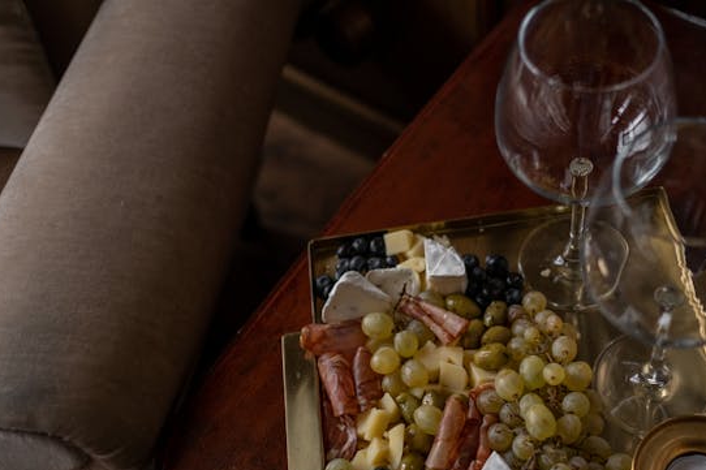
<question>Can you tell how far the gold tray @ (594,335) is from the camera?
a: 910 mm
b: 532 mm
c: 1556 mm
d: 2660 mm</question>
<answer>a: 910 mm</answer>
<question>Estimate depth: the wine glass @ (680,267).
a: 387 mm
b: 187 mm
c: 800 mm</question>
<answer>c: 800 mm</answer>
<question>How far apart, point to point, are the wine glass @ (680,267) and pixel (259,412)?
a: 551 mm
b: 280 mm</question>
<answer>b: 280 mm</answer>
<question>camera to the wine glass base @ (646,400) distance pls
a: 3935 mm
b: 419 mm
c: 1865 mm
d: 884 mm</question>
<answer>d: 884 mm</answer>
<question>What is the distance between the gold tray @ (594,335) and the white rind cheese @ (354,298), measured point to point?
a: 88 mm
b: 261 mm
c: 151 mm</question>
<answer>c: 151 mm</answer>
<question>Is distance camera to pixel (697,241) smaller than 1000 mm?
a: No
b: Yes</question>
<answer>b: Yes</answer>
